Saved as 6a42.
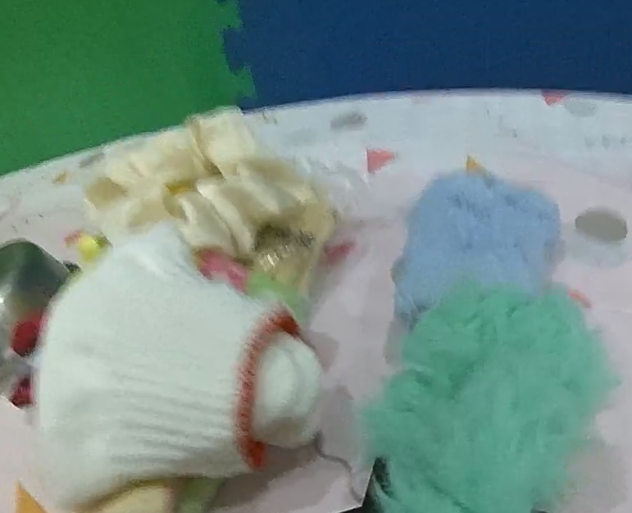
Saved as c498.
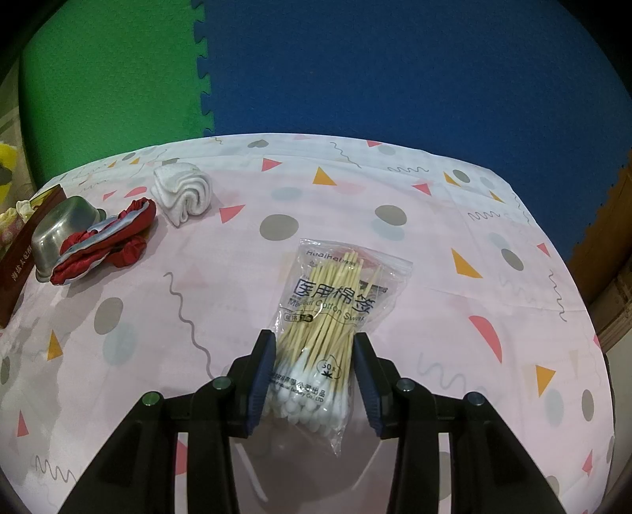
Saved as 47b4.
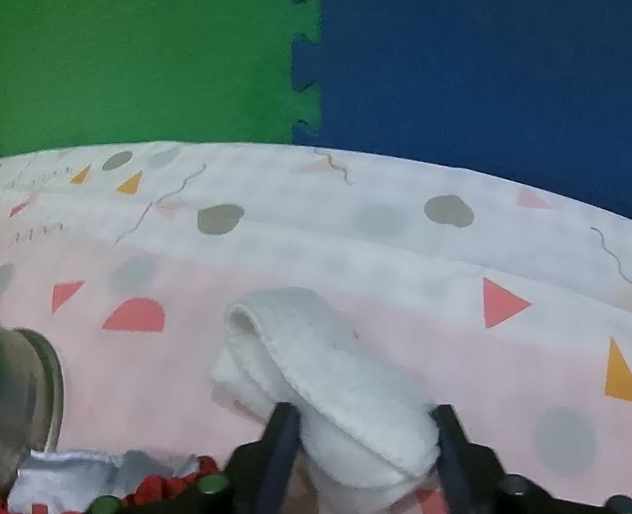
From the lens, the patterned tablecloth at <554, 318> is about 15.4 cm away.
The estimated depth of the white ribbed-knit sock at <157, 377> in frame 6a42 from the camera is 14.1 cm.
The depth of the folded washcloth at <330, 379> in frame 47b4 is 10.6 cm.
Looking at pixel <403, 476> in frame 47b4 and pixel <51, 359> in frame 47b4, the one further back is pixel <51, 359> in frame 47b4.
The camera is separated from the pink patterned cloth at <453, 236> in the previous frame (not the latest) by 19.7 cm.
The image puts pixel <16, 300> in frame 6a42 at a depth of 26.1 cm.
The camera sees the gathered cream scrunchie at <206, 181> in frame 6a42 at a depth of 21.8 cm.
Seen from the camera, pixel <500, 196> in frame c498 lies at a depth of 27.8 cm.
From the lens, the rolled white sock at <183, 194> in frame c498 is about 17.5 cm away.
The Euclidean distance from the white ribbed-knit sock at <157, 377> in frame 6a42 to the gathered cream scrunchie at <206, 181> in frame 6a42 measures 10.2 cm.
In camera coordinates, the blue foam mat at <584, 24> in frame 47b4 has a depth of 16.1 cm.
